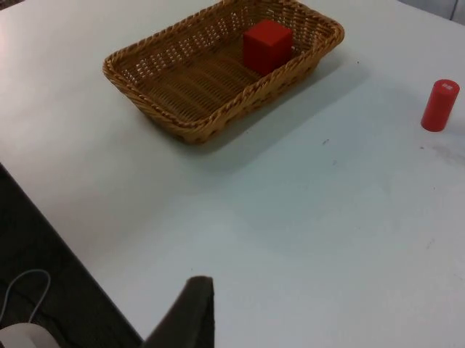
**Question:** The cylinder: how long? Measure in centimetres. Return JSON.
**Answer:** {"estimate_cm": 6.4}

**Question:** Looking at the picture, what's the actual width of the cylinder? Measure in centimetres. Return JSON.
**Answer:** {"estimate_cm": 2.9}

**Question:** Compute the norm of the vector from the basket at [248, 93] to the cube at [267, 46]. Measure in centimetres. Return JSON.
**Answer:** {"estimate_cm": 9.1}

